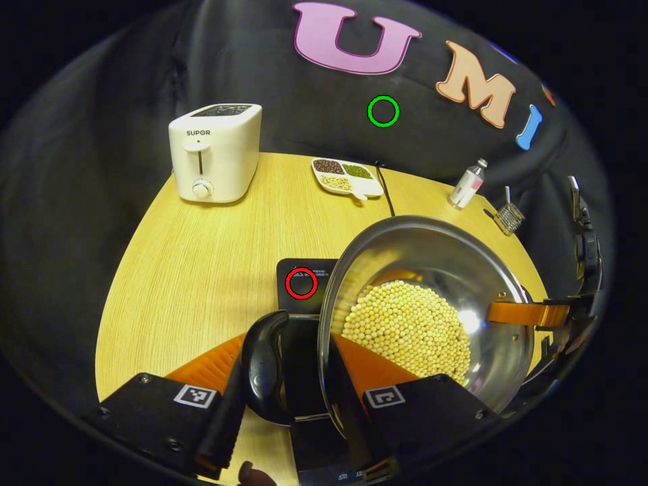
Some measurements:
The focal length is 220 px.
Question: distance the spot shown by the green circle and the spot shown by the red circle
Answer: Roughly 21.5 inches.

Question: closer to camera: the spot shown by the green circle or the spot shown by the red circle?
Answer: The spot shown by the red circle is closer to the camera.

